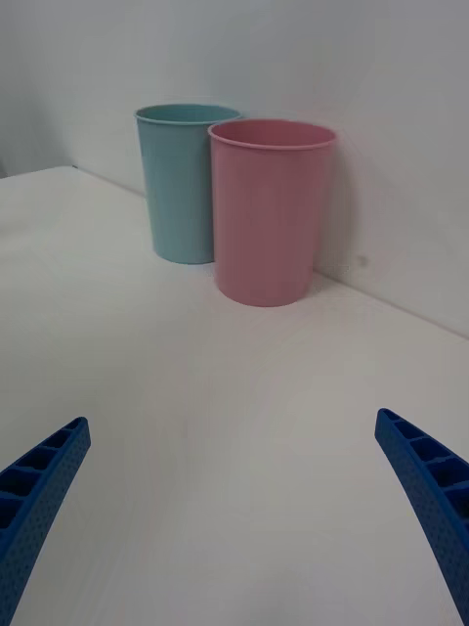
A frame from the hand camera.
Need to know if pixel (170, 604) is further from the camera than pixel (127, 499).
no
Please report the distance between the lens and pixel (311, 170). A rough figure will do.
about 450 mm
quick q: pixel (93, 570) under 500 mm from the cam?
yes
Looking at this photo, what's the depth of pixel (252, 53)? A rough figure will do.
about 551 mm
Of the two, pixel (176, 317) and pixel (446, 601), which one is farther back?
pixel (176, 317)
